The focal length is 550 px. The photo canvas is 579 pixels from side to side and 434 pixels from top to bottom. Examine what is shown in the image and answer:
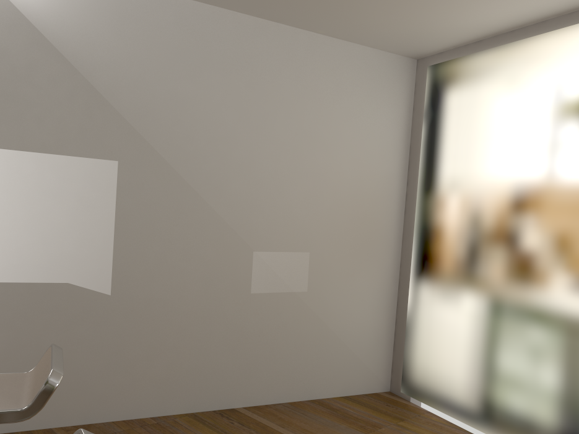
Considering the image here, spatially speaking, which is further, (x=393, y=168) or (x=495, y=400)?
(x=393, y=168)

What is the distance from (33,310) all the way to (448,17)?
3.15 metres

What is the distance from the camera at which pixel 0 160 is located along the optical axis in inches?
123

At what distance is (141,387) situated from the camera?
140 inches

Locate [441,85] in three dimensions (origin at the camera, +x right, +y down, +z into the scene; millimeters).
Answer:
(1167, -1010, 4240)

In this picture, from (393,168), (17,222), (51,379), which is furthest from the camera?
(393,168)

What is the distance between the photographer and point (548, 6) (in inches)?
129

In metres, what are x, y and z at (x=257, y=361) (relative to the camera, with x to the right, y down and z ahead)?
(-0.23, 1.05, 3.95)

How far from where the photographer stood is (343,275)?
168 inches

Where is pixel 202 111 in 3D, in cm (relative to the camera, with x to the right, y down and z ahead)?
(-58, -71, 367)

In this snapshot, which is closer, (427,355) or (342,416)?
(342,416)

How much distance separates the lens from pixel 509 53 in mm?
3690

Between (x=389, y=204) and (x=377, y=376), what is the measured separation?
1.41m

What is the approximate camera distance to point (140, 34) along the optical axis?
3459 millimetres

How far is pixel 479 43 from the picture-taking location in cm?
396

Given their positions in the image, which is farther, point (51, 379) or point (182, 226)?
point (182, 226)

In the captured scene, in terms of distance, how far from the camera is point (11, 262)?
316 cm

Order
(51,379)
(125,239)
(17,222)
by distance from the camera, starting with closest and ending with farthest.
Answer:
1. (51,379)
2. (17,222)
3. (125,239)

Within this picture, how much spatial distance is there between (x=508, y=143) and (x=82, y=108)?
2728 millimetres

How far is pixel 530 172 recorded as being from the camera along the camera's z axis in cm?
348

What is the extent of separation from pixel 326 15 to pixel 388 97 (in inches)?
38.7

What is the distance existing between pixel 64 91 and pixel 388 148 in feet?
8.00

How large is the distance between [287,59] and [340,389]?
2.55m
